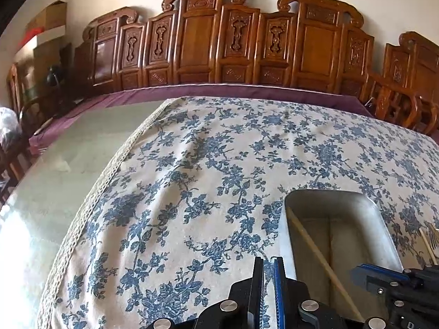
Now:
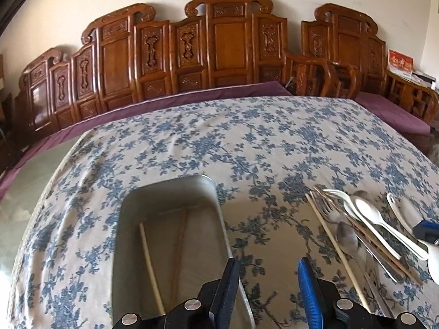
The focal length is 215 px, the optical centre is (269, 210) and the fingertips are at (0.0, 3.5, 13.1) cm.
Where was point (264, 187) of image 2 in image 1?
[389, 213]
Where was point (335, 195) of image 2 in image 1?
out of view
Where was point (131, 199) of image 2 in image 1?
[291, 199]
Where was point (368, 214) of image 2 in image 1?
out of view
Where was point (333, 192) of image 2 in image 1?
out of view
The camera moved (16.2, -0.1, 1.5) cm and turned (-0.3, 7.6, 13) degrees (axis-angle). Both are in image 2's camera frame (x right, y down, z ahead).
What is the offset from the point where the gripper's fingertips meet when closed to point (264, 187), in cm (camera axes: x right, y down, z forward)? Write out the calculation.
Match in image 1: (389, 213)
Lens distortion: too large to triangulate
Depth ≈ 32.9 cm
Right of the camera = (x - centre x) * depth / focal length = (264 - 269) * 32.9 / 215 = -0.8 cm
Down from the camera = (y - centre y) * depth / focal length = (187 - 210) * 32.9 / 215 = -3.5 cm
From the fingertips = (right, down, depth) - fingertips = (-0.8, -3.5, 32.9) - (0.0, 3.5, 13.1) = (-0.8, -7.0, 19.8) cm
Would the fingertips close on that exact spot? no
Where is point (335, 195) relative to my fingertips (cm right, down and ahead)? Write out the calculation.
Match in image 1: out of view, so can't triangulate
Depth ≈ 31.4 cm
Right of the camera ≈ 10.0 cm
Down from the camera ≈ -2.2 cm
From the fingertips = (right, down, depth) - fingertips = (10.0, -2.2, 31.4) - (0.0, 3.5, 13.1) = (10.0, -5.7, 18.3) cm
Would the fingertips close on that exact spot? no
